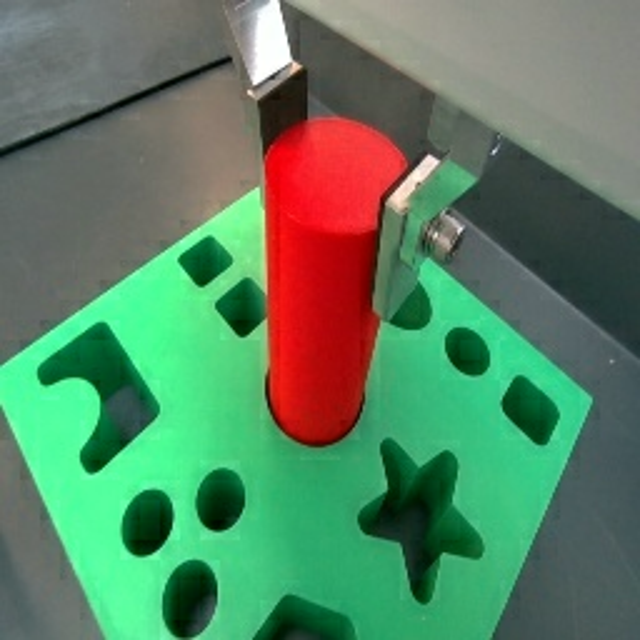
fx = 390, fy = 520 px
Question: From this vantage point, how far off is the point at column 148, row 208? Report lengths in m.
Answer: about 0.339 meters

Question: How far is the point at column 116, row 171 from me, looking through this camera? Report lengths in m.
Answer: about 0.361 meters

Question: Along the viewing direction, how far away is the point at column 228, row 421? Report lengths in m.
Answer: about 0.193 meters

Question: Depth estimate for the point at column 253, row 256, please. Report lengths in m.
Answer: about 0.248 meters

